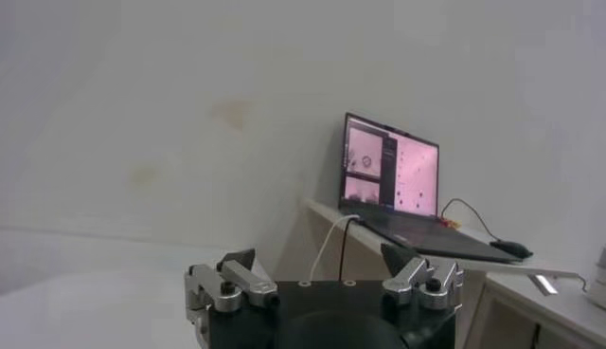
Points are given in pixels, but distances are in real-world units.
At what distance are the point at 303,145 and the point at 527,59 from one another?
0.973 m

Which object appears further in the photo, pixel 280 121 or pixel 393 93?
pixel 393 93

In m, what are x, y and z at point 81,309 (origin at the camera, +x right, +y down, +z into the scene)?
(-0.292, 0.169, 0.403)

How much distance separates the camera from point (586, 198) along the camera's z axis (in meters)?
1.509

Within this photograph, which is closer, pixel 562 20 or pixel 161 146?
pixel 161 146

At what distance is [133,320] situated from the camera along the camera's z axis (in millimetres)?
411

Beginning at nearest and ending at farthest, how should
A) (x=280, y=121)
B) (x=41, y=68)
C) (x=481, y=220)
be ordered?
(x=41, y=68) → (x=280, y=121) → (x=481, y=220)

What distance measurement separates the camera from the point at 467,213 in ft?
3.724

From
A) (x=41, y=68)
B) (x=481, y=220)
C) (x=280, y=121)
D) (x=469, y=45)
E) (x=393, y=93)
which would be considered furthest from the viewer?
(x=481, y=220)

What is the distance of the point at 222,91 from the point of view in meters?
0.725

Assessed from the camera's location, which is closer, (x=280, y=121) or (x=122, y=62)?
(x=122, y=62)

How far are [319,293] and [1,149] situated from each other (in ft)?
2.331

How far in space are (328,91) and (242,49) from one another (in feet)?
0.804

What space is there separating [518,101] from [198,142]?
1168 millimetres

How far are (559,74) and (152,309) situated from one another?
1621mm

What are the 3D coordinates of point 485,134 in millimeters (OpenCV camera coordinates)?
(649, -166, 1119)

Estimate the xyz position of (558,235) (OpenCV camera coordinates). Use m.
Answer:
(1.185, 0.259, 1.447)

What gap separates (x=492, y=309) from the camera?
1.131 metres

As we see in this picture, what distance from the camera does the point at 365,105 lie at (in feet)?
2.946

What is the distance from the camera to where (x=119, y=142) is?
65.1 centimetres

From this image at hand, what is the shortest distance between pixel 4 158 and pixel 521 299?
1.475m

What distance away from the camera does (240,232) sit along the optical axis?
2.596ft

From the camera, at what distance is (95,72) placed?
2.015 feet
